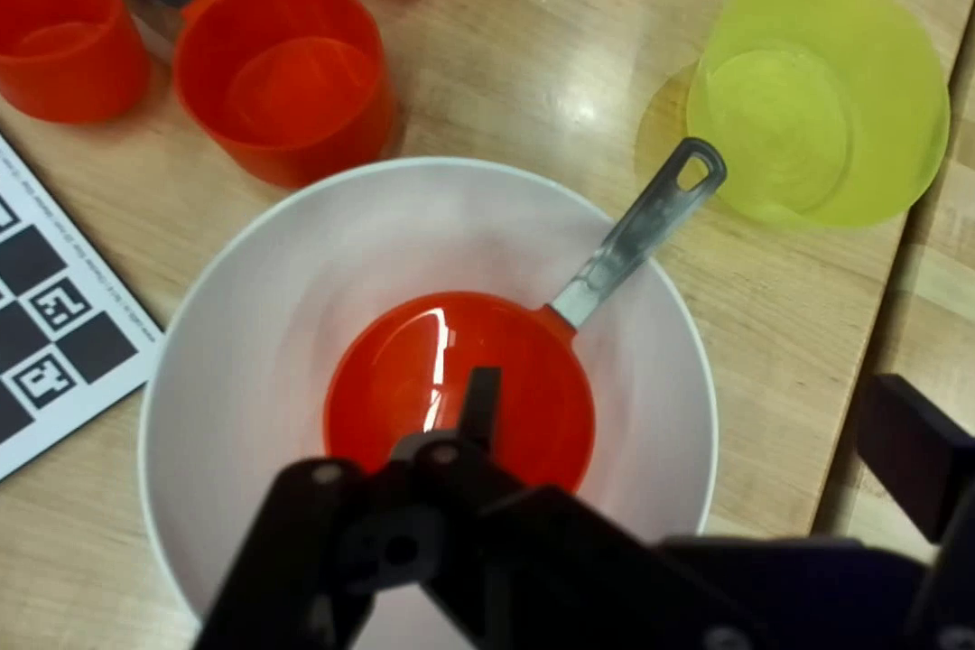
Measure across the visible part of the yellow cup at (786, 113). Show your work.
True size ~ 11.7 cm
Edges: (686, 113), (949, 113)
Size in the image = 949 - 686 = 263 px
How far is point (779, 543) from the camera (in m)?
0.10
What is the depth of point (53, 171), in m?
0.26
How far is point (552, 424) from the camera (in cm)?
25.3
